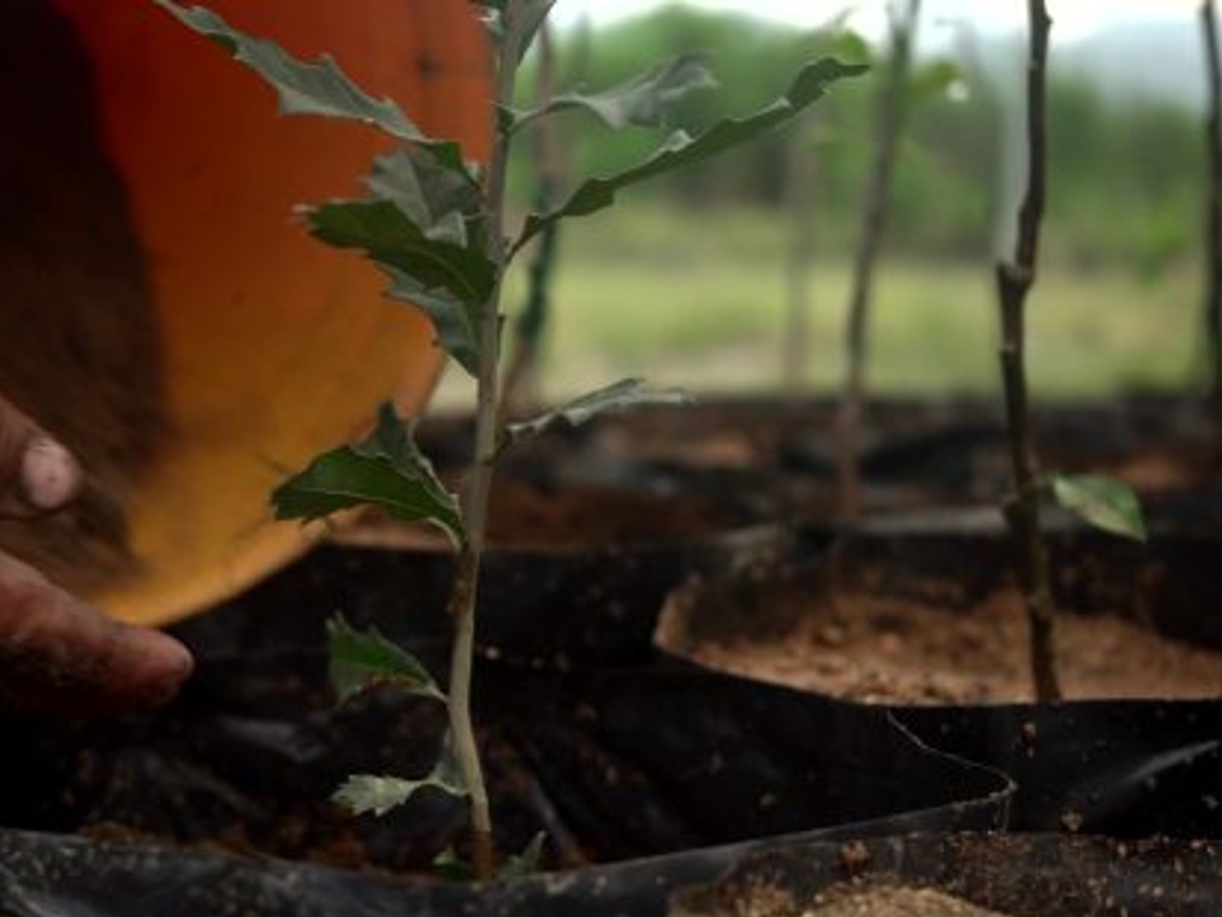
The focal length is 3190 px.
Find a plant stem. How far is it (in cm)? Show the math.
Location: (480, 471)
Edge pixels: (474, 874), (504, 22)
Span in the image = √((504 − 474)² + (874 − 22)²) = 853 px
Physical span ≈ 22.1 cm
Depth = focal length × physical span ÷ span in the image = 3190 × 22.1 ÷ 853 = 82.6 cm
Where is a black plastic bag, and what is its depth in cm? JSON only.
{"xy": [1134, 738], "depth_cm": 89.9}
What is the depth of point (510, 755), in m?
0.985
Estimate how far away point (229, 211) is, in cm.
112.5
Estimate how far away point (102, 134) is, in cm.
115.4
